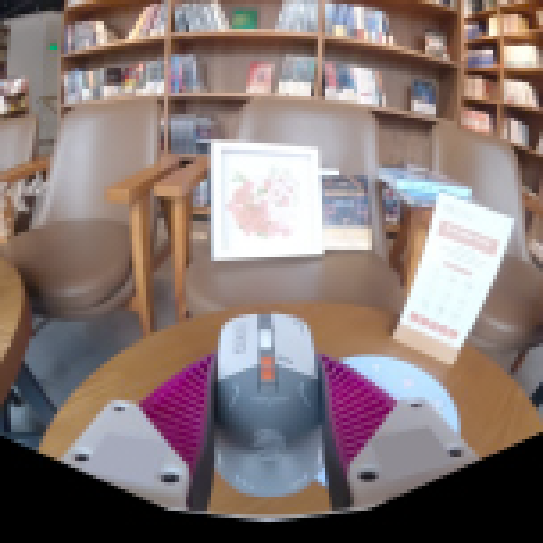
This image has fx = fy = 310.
distance to the point at [62, 101] minus distance to the point at [276, 173]: 0.764 m
the point at [441, 373] range from camera: 0.359 m
measured distance the point at [441, 373] to the point at [116, 162]: 1.040 m
